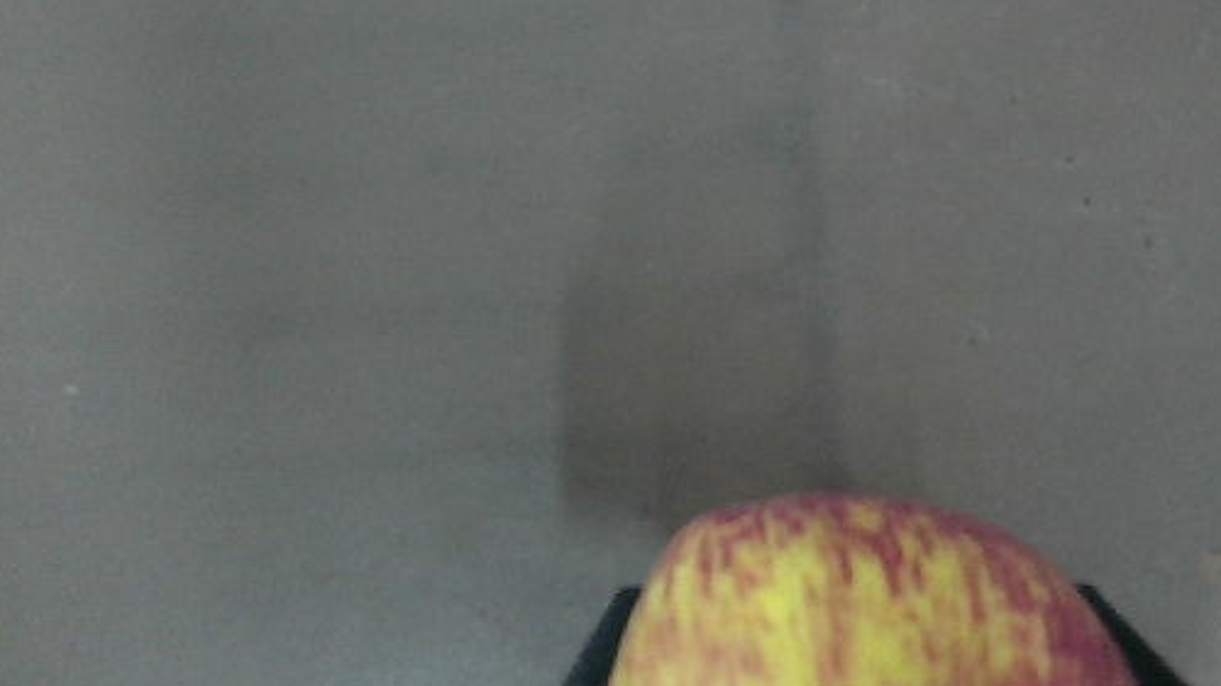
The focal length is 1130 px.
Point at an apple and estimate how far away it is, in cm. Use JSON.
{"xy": [838, 657], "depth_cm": 10.3}
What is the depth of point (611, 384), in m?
0.155
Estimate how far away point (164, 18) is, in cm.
15.6
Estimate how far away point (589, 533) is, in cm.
15.6
